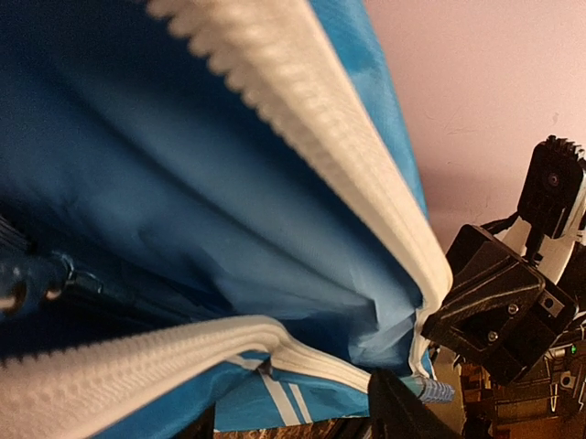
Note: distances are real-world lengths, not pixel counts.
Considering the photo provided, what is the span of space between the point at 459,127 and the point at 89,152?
739 mm

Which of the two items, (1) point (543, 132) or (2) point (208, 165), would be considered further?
(1) point (543, 132)

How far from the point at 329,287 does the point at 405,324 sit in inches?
1.97

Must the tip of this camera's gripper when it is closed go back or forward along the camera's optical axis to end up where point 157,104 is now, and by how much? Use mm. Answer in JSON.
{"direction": "back", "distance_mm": 36}

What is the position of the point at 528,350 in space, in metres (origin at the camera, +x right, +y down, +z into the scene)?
(0.150, 0.080, 0.142)

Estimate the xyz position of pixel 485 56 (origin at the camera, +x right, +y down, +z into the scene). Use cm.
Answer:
(45.2, -37.1, 54.2)

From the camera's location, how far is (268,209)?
0.075m

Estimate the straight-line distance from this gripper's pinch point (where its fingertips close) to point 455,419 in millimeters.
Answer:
822

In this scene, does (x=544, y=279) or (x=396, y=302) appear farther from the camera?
(x=544, y=279)

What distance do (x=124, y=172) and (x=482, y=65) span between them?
76.5 cm

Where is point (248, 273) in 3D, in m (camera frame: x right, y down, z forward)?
(-0.010, 0.015, 0.088)

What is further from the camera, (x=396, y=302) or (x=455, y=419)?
(x=455, y=419)

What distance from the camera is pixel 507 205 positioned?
591 mm

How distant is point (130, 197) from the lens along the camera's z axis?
2.76 inches

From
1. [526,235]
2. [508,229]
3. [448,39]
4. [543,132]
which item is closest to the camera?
[526,235]

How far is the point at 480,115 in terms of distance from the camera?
1.924 ft

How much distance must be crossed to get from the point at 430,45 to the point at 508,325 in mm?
699

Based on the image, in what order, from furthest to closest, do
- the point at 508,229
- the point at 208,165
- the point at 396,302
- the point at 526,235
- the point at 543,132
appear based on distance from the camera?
the point at 543,132, the point at 508,229, the point at 526,235, the point at 396,302, the point at 208,165

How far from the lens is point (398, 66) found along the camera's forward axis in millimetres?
666

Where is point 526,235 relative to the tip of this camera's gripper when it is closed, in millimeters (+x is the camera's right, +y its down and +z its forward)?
(153, -44, 70)

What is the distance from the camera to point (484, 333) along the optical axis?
0.497ft

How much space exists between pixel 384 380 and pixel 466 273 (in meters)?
0.096

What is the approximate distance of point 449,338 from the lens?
13.8 cm

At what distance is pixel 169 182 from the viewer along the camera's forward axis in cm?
7.0

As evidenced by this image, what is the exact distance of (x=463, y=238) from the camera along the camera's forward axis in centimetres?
19.0

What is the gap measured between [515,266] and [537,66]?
2.129 ft

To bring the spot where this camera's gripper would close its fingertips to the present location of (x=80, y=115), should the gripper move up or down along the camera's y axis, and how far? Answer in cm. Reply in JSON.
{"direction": "up", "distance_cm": 7.7}
